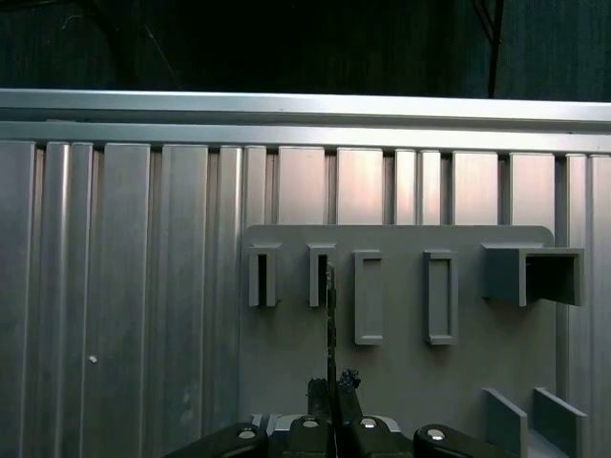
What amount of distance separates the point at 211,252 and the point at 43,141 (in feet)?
0.45

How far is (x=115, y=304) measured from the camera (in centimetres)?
25.2

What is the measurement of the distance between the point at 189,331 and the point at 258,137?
5.42 inches

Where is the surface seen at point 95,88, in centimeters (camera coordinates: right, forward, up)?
(-61.6, 111.0, 43.2)

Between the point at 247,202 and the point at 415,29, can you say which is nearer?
the point at 247,202

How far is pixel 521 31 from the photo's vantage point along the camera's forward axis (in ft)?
3.66

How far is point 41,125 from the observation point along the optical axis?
0.829ft

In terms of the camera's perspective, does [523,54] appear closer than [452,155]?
No

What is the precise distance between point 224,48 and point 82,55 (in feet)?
1.39

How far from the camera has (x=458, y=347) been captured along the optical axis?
0.812ft

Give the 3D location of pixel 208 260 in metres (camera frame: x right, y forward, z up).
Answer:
(-0.064, 0.253, -0.017)

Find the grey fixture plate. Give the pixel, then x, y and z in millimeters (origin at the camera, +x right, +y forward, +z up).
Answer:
(430, 382), at (83, 247, -97)

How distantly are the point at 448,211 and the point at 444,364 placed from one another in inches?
4.01

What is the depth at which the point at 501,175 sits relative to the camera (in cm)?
26.1

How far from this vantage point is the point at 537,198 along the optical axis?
0.843ft

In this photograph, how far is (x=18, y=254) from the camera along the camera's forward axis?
25.1 cm

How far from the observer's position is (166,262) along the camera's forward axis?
0.25 metres

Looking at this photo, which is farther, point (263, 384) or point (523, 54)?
point (523, 54)
